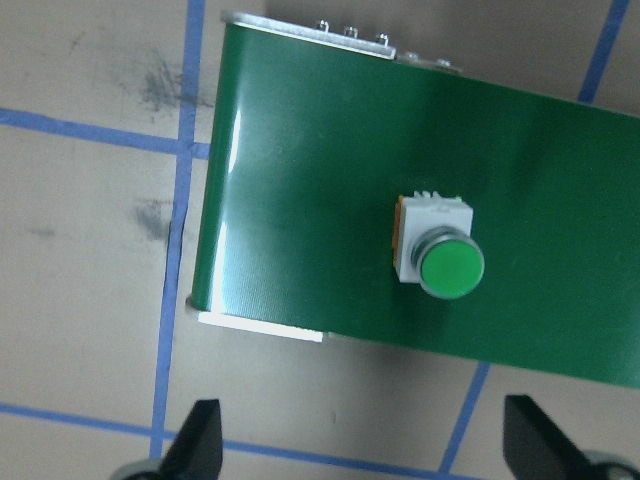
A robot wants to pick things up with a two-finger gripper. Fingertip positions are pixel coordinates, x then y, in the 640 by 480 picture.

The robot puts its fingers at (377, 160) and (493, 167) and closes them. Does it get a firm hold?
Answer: No

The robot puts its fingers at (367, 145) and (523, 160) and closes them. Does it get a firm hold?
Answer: No

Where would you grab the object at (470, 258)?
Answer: [[375, 238], [485, 236]]

